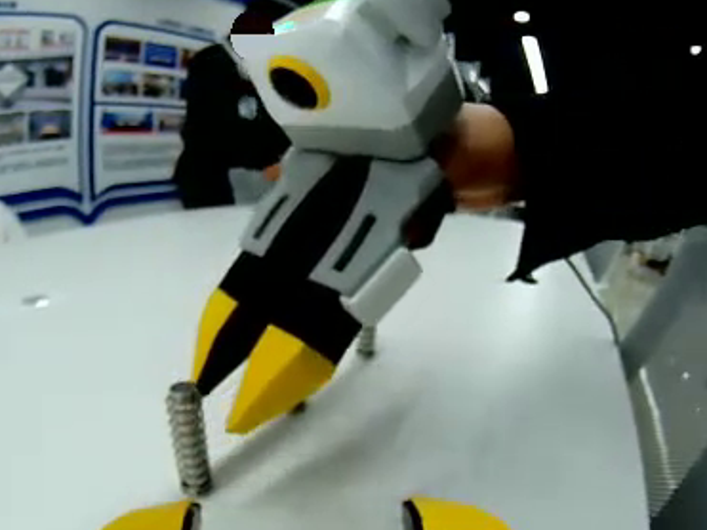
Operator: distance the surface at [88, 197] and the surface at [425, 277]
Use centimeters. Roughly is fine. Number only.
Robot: 213
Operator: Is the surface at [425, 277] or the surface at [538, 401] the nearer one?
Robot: surface at [538, 401]
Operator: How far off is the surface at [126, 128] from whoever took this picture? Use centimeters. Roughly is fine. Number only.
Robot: 205
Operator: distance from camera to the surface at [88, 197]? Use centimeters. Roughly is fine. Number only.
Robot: 192
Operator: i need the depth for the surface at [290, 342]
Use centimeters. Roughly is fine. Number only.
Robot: 14
